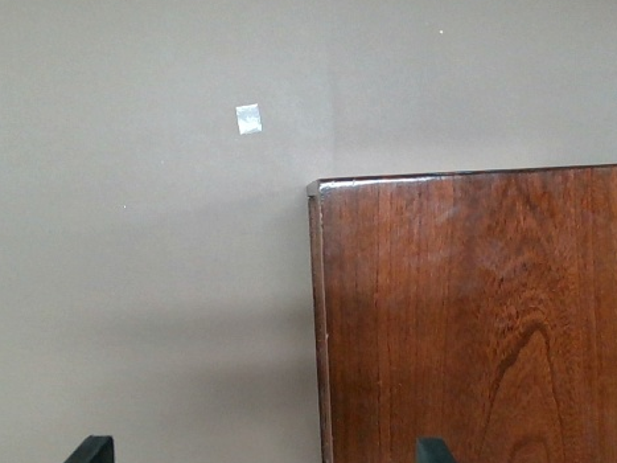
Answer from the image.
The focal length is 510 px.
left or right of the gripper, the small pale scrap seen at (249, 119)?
Left
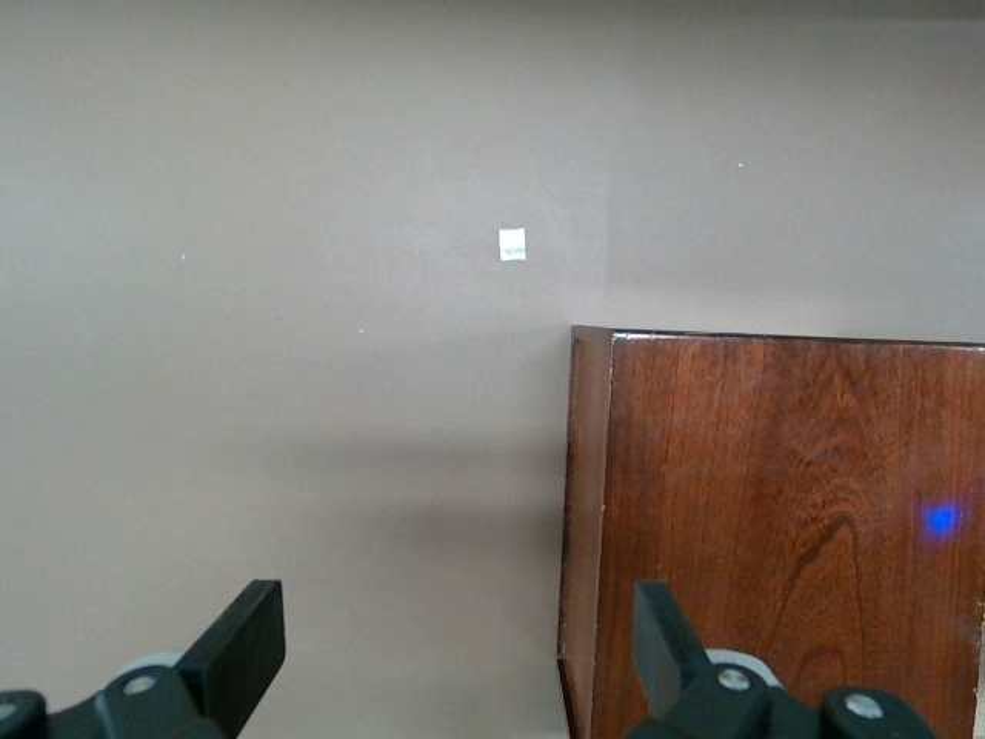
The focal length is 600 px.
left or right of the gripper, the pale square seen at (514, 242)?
Right
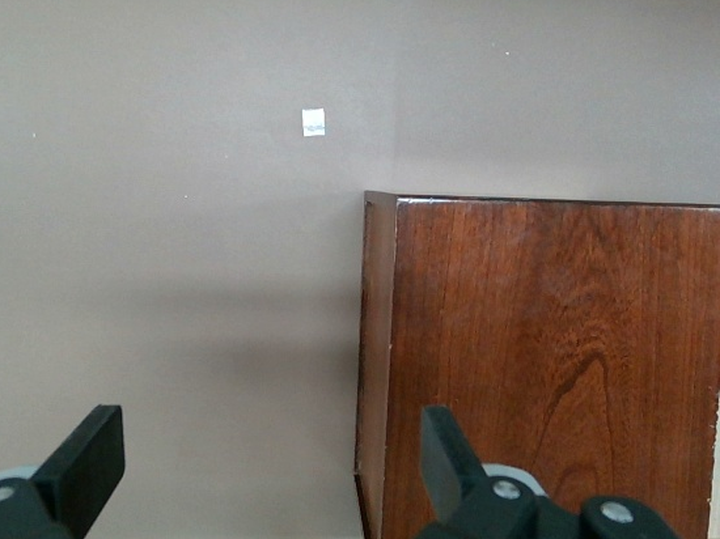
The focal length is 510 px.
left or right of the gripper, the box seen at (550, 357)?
Right
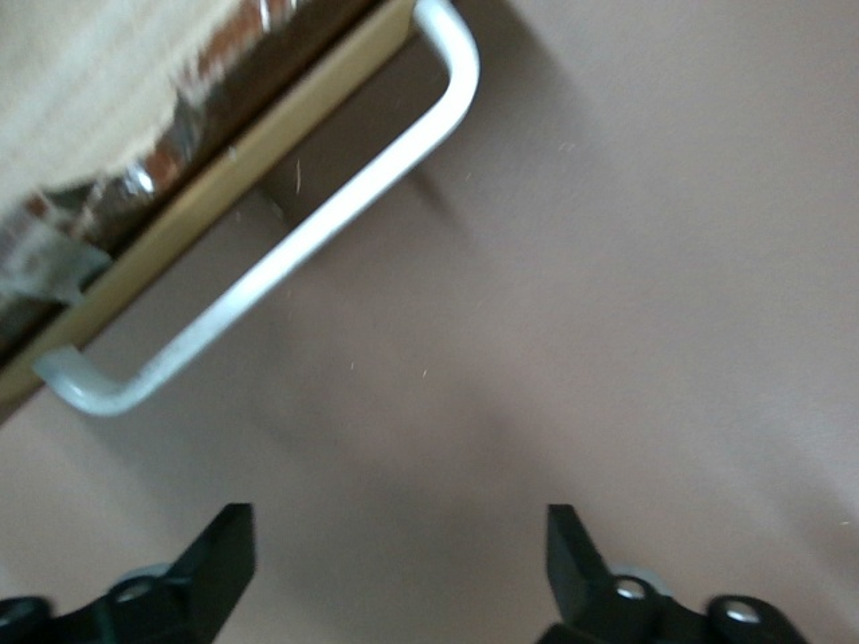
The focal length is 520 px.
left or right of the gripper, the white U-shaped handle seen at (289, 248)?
Left
